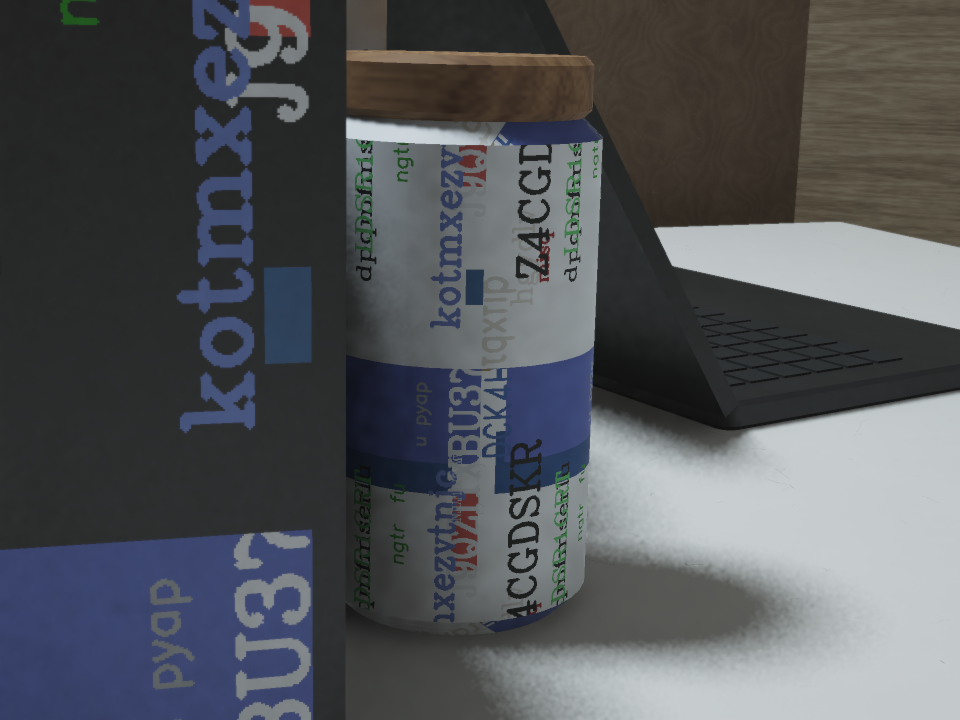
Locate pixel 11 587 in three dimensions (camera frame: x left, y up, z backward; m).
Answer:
(0.075, -0.037, -0.228)

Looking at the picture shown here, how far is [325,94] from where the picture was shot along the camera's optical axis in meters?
0.224

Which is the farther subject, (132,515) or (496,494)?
(496,494)

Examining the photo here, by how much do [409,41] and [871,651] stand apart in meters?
0.292

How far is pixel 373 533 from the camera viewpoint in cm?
35.4

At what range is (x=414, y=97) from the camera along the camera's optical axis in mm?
329

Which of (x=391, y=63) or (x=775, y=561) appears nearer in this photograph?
(x=391, y=63)

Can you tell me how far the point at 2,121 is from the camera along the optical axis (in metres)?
0.212

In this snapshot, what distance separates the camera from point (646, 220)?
50.5 centimetres

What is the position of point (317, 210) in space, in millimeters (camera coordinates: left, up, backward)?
(26, 24, -227)

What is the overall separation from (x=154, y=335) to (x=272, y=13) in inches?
2.11

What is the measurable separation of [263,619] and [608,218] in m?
0.299

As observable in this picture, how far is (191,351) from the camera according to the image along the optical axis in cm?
22.7

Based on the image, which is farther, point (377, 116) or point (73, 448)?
point (377, 116)

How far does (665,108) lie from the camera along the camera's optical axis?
1209 mm

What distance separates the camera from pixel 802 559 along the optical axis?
419 millimetres

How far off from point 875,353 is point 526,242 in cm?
34.5
